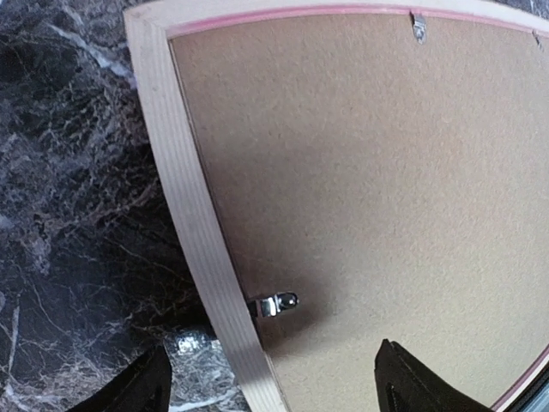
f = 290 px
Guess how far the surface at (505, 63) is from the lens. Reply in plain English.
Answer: The camera is 5.7 inches from the surface at (505, 63).
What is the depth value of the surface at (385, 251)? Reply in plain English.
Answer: The depth is 5.2 inches.
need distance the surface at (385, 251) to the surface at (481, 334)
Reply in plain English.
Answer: About 4.6 inches apart.
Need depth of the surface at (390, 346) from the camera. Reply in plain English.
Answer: About 3.3 inches from the camera.
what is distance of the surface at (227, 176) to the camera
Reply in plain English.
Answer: That's 4.5 inches.
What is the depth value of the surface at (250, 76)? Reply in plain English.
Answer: Approximately 4.5 inches.
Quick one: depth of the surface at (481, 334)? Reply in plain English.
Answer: Close to 6.1 inches.
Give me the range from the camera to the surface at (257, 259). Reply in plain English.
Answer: Depth: 4.7 inches.
